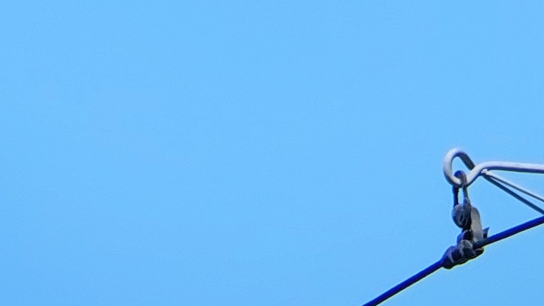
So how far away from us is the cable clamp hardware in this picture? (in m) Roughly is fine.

2.9m

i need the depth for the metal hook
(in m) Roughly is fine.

2.9m

